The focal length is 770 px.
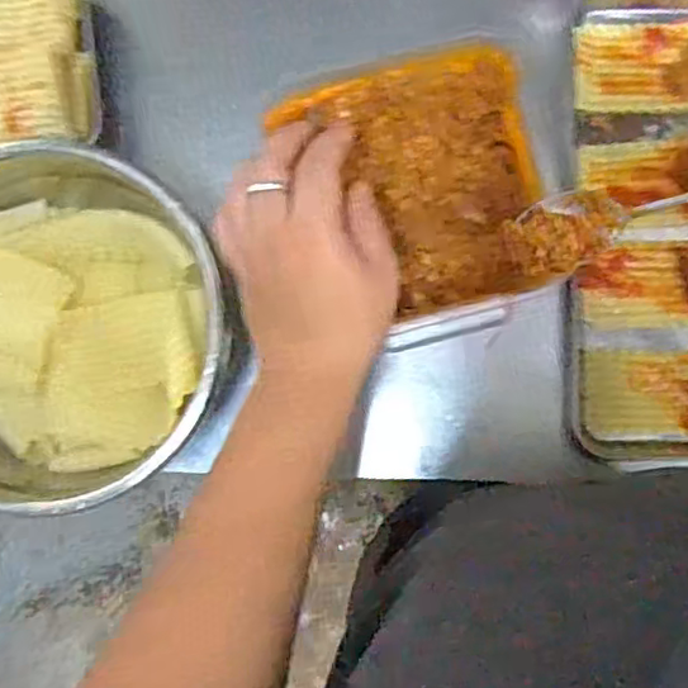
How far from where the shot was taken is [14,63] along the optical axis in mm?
642

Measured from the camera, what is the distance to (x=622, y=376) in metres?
0.631

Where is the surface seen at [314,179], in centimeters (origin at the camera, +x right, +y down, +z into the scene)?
(-1.4, -9.1, 43.1)

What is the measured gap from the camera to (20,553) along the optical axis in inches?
54.84

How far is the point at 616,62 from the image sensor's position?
641 mm

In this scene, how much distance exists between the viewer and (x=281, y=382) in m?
0.428

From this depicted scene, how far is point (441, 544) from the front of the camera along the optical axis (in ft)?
1.309

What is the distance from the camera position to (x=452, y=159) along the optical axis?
53.1cm

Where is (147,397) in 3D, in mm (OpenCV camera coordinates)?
(-155, 43, 632)

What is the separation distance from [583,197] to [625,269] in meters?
0.211

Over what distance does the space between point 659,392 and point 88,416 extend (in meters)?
0.466

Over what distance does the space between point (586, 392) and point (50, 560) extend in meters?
1.126

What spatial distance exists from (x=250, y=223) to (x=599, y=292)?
32.9 cm

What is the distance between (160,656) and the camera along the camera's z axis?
0.363 m

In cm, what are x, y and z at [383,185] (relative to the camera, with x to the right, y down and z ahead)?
(2.9, -11.0, 53.6)

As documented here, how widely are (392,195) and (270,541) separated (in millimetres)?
256

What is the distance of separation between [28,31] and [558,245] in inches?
18.88

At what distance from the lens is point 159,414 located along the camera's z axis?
2.072 feet
